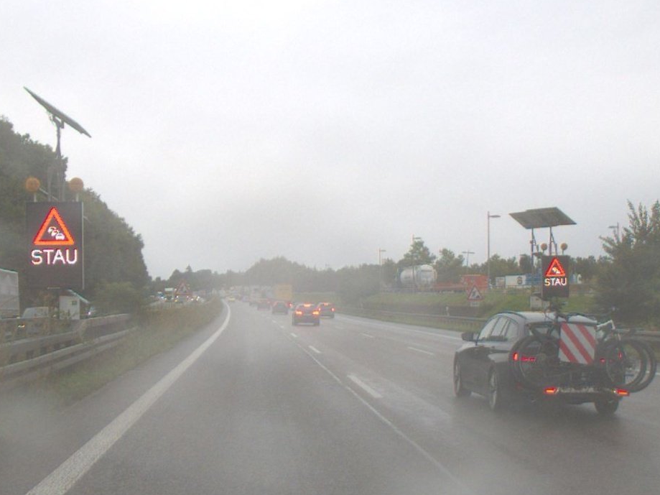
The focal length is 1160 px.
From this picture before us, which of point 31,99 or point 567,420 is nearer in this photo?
point 567,420

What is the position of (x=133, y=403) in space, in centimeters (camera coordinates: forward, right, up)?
(1821, -313, -236)

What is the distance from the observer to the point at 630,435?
14649 millimetres

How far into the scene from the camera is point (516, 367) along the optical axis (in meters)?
15.2

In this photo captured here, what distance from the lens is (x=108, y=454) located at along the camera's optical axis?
1204cm

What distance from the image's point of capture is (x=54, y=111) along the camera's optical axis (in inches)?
1103

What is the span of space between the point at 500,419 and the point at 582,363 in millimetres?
1891

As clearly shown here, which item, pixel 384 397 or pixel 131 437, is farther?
pixel 384 397

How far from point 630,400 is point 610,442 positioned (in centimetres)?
187

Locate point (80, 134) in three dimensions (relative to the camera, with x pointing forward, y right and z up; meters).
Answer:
(30.03, -6.50, 2.79)

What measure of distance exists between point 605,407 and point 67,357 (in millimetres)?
9281

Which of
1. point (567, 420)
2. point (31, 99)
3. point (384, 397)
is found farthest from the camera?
point (31, 99)

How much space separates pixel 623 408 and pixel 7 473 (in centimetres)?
798

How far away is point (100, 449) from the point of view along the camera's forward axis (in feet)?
40.4

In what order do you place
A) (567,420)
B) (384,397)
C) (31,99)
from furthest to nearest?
(31,99) > (384,397) > (567,420)

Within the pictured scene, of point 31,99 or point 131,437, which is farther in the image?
point 31,99

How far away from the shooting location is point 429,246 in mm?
72273

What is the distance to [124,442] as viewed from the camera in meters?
13.1

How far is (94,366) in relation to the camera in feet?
74.6

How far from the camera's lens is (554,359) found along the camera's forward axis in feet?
49.3

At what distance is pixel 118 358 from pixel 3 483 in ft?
48.5

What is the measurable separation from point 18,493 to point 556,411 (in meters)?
7.51

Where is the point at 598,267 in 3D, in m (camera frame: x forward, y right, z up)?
(54.50, 12.47, -0.92)
